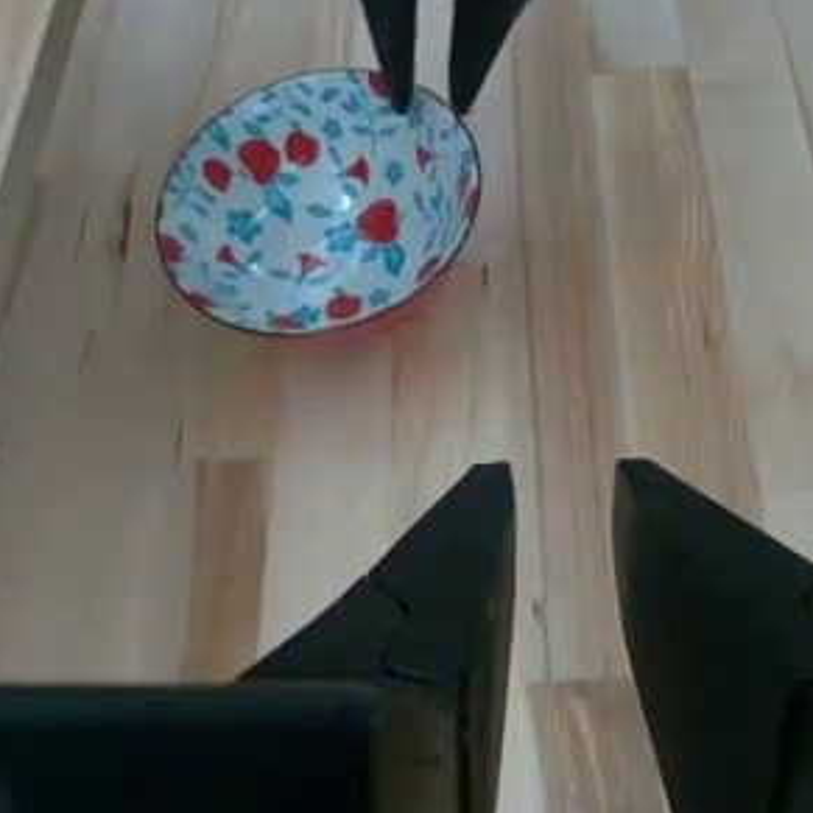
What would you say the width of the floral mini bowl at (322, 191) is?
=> 0.121 metres
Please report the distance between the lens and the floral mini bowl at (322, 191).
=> 0.377 metres
